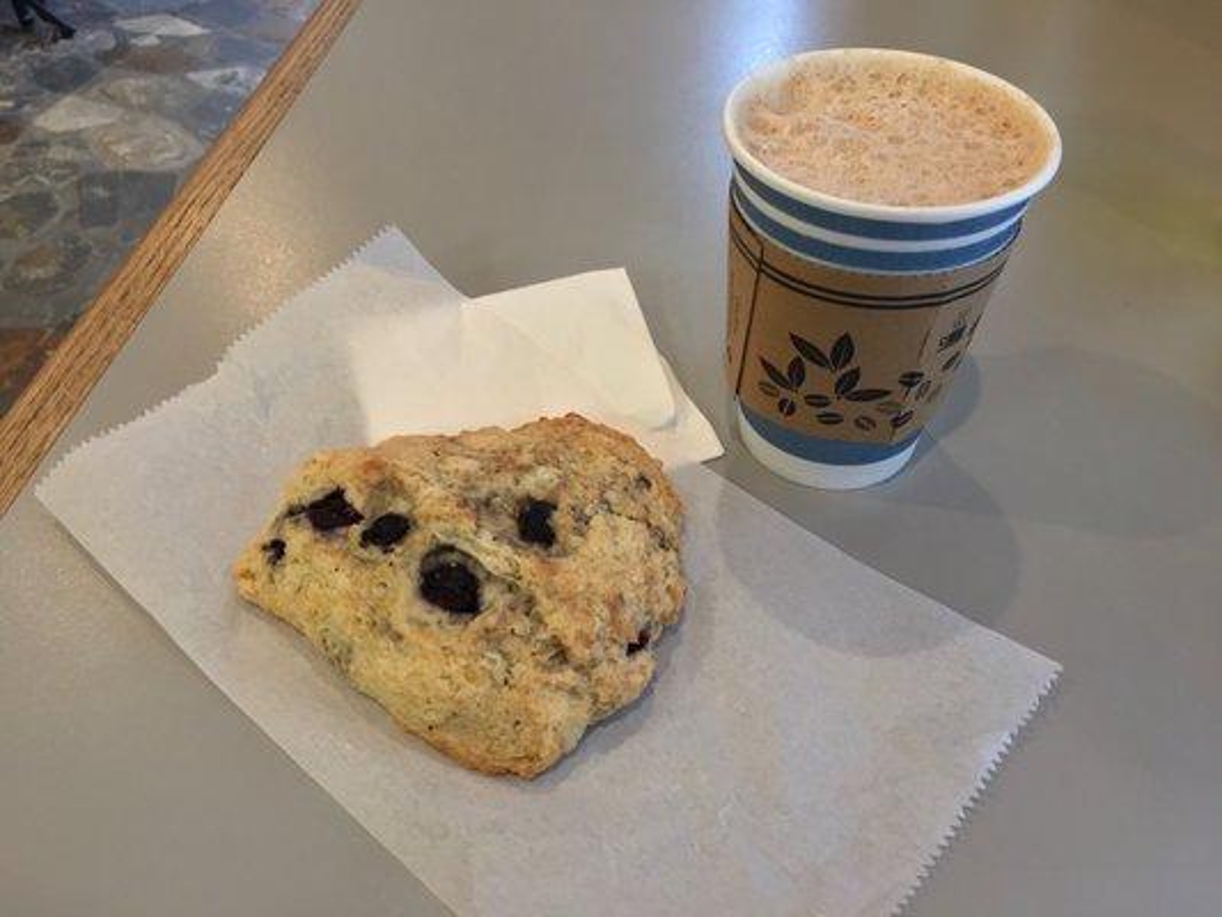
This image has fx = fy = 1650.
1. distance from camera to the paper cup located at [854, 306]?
Roughly 17.0 in from the viewpoint.
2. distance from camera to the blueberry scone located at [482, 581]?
Roughly 17.2 in from the viewpoint.
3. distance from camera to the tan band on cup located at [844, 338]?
Roughly 17.4 in from the viewpoint.
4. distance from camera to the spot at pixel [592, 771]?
Roughly 16.8 in from the viewpoint.
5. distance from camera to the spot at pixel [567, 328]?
Roughly 21.0 in from the viewpoint.
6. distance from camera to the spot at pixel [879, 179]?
Roughly 16.8 in from the viewpoint.
